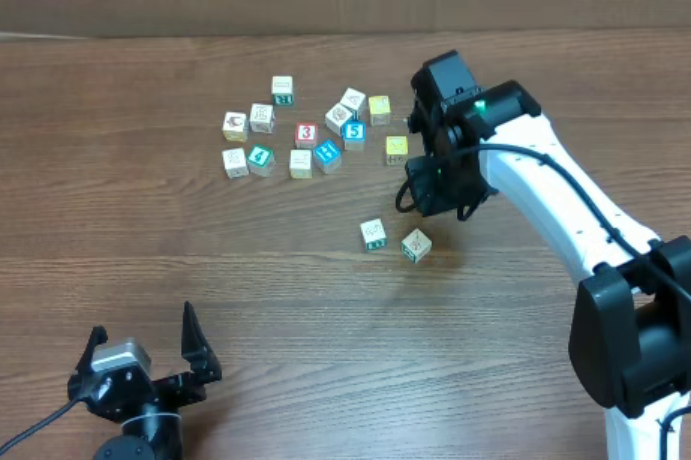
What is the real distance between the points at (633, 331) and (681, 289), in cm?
4.7
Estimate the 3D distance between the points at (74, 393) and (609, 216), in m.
0.54
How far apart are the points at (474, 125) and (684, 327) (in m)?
0.25
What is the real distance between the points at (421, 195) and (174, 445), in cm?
38.2
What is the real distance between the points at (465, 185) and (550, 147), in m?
0.17
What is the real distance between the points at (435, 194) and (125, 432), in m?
0.42
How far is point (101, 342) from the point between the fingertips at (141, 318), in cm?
5.1
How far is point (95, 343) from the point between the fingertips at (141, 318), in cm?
5.4
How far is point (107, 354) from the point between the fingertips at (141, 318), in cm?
5.6
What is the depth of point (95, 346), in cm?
73.2
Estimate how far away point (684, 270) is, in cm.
49.8
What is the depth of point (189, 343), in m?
0.70
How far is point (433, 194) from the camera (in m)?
0.80
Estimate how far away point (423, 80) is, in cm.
71.9
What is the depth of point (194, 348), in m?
0.70
